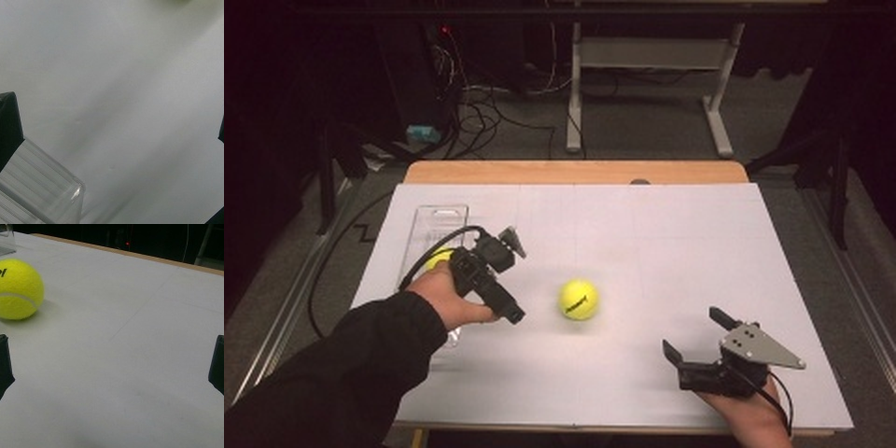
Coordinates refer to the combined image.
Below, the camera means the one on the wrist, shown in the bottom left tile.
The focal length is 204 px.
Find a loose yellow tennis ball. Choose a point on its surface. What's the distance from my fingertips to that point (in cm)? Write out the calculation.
Where the fingertips would meet: pixel (108, 347), depth ≈ 11.2 cm
Loose yellow tennis ball: pixel (11, 289), depth ≈ 19.9 cm
Ahead = object depth - fingertip depth = 19.9 - 11.2 = 8.7 cm
Right of the fingertips ≈ -8.9 cm
Down from the fingertips ≈ -5.2 cm
Distance = sqrt(ahead^2 + right^2 + down^2) = sqrt(8.7^2 + (-8.9)^2 + (-5.2)^2) = 13.5 cm
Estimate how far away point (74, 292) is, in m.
0.298
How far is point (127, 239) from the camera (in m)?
1.881
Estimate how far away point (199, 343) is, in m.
0.215
